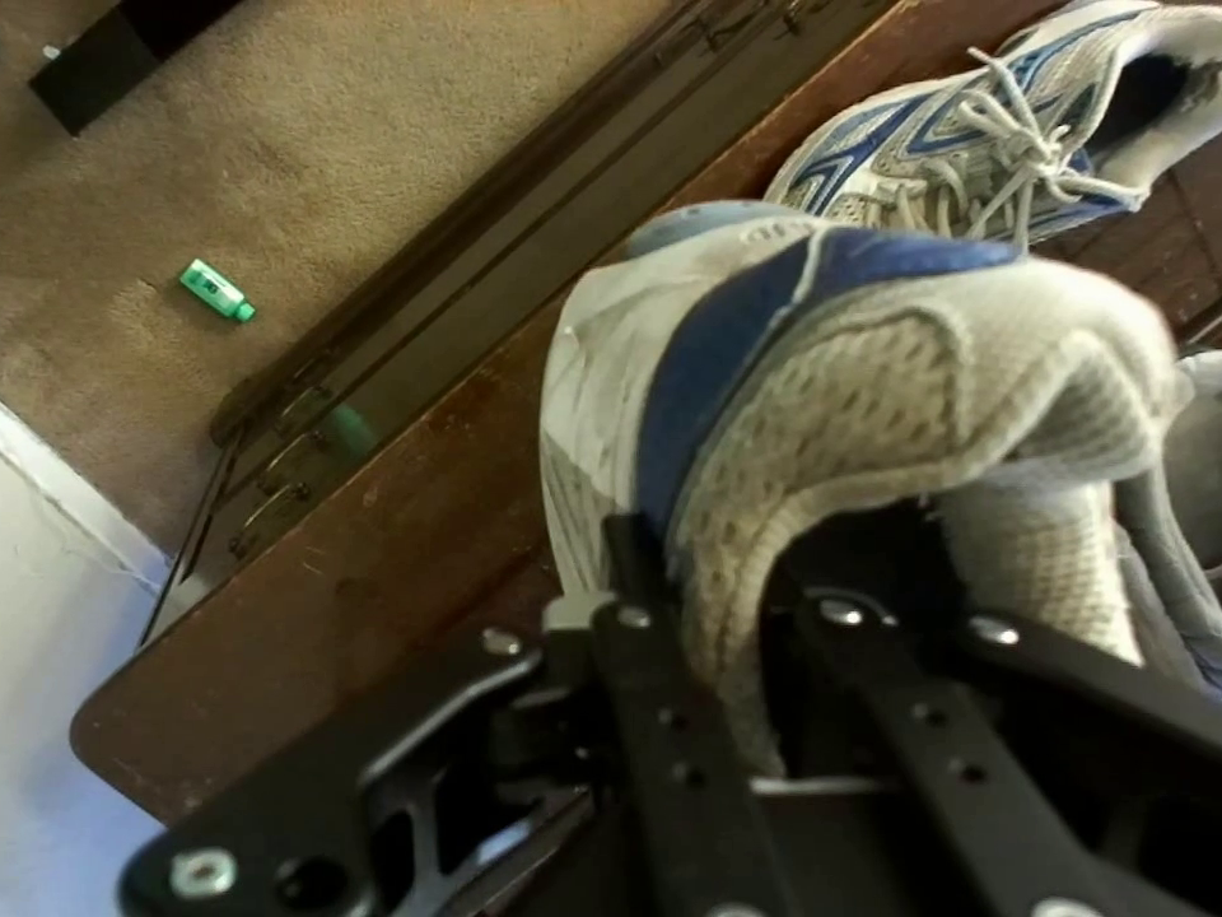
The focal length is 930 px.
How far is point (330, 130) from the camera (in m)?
1.213
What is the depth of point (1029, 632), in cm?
11.9
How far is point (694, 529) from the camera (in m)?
0.134
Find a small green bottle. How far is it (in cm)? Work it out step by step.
Pixel: (215, 292)
Edge pixels: (186, 268), (251, 320)
Span in the image = √((251 − 186)² + (320 − 268)²) = 83 px
True span ≈ 10.5 cm
Distance from the camera = focal length × true span ÷ span in the image = 930 × 10.5 ÷ 83 = 117.7 cm
